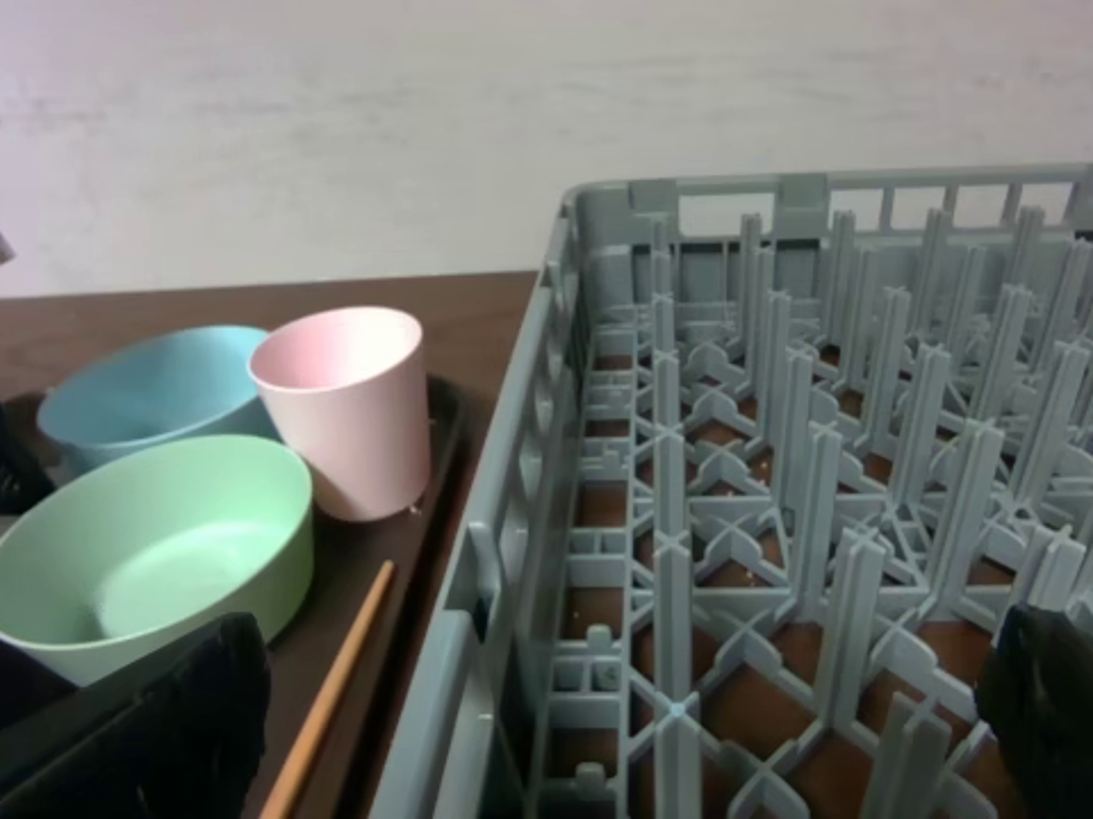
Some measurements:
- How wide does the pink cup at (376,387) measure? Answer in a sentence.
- The estimated width of the pink cup at (376,387) is 2.5 inches.
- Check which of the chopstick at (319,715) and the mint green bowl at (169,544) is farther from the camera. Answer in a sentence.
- In terms of distance to the camera, between the chopstick at (319,715) and the mint green bowl at (169,544) the larger belongs to the mint green bowl.
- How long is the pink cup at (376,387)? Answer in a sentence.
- Taking its longest dimension, the pink cup at (376,387) measures about 3.9 inches.
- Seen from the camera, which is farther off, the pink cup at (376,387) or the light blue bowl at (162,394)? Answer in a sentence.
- Of the pair the pink cup at (376,387) and the light blue bowl at (162,394), the one farther out is the light blue bowl.
